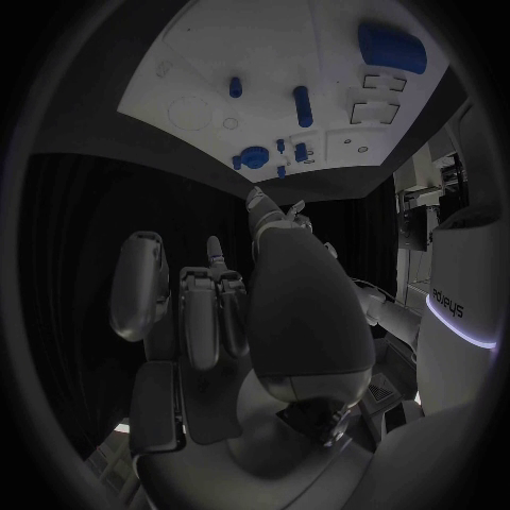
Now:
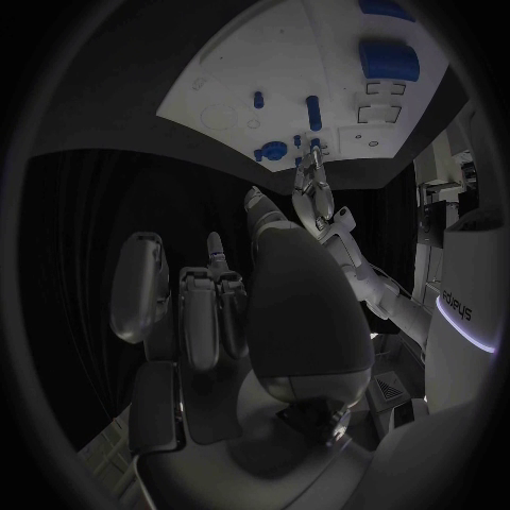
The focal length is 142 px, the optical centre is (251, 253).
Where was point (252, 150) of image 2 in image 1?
[230, 156]
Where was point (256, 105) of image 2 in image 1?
[232, 93]
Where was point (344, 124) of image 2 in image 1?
[334, 127]
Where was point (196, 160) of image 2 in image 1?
[167, 168]
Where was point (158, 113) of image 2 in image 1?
[120, 108]
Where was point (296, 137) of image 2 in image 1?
[280, 141]
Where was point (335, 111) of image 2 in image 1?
[325, 109]
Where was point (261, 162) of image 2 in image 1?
[240, 170]
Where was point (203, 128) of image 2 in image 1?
[172, 127]
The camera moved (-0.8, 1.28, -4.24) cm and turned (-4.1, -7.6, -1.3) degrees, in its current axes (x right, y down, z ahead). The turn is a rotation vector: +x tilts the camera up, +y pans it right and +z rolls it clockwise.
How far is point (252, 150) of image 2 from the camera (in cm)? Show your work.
Same point in image 1: (230, 156)
Lens distortion: too large to triangulate
Depth ≈ 31.3 cm
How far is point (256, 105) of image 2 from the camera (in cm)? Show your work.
Same point in image 1: (232, 93)
Lens distortion: too large to triangulate
Depth ≈ 14.1 cm
